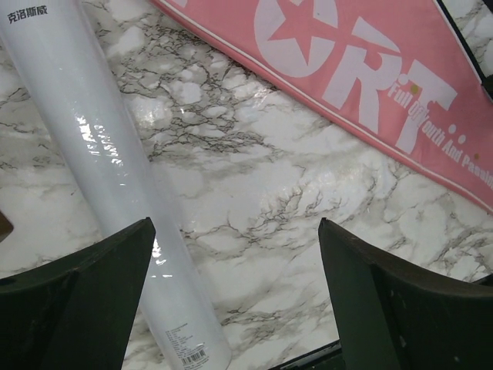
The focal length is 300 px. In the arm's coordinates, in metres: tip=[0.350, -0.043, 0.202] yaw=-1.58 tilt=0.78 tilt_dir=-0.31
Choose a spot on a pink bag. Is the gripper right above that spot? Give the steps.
Pink bag: pixel (386, 67)
Spot straight below the gripper: (194, 183)
Offset right in the image ≈ 0.227 m
Offset up in the image ≈ 0.132 m
Image right, in the arm's axes = (cos(yaw), sin(yaw)) = (cos(-1.58), sin(-1.58)) = (-0.009, -1.000)
Image up, in the arm's axes = (-sin(yaw), cos(yaw)) = (1.000, -0.009)
Move = offset right * image right + offset up * image up = 0.227 * (-0.009, -1.000) + 0.132 * (1.000, -0.009) = (0.130, -0.228) m
Goal = tip + move = (0.350, -0.043) + (0.130, -0.228) = (0.480, -0.271) m
Distance to move = sqrt(0.130^2 + (-0.228)^2) = 0.262 m
Lined up (within 0.02 m)? 0.262 >= 0.02, so no
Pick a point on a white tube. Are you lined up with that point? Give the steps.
White tube: pixel (48, 38)
Spot straight below the gripper: (194, 183)
Offset right in the image ≈ -0.113 m
Offset up in the image ≈ 0.123 m
Image right, in the arm's axes = (cos(yaw), sin(yaw)) = (cos(-1.58), sin(-1.58)) = (-0.009, -1.000)
Image up, in the arm's axes = (-sin(yaw), cos(yaw)) = (1.000, -0.009)
Move = offset right * image right + offset up * image up = -0.113 * (-0.009, -1.000) + 0.123 * (1.000, -0.009) = (0.124, 0.112) m
Goal = tip + move = (0.350, -0.043) + (0.124, 0.112) = (0.474, 0.069) m
Distance to move = sqrt(0.124^2 + 0.112^2) = 0.167 m
Lined up (within 0.02 m)? 0.167 >= 0.02, so no
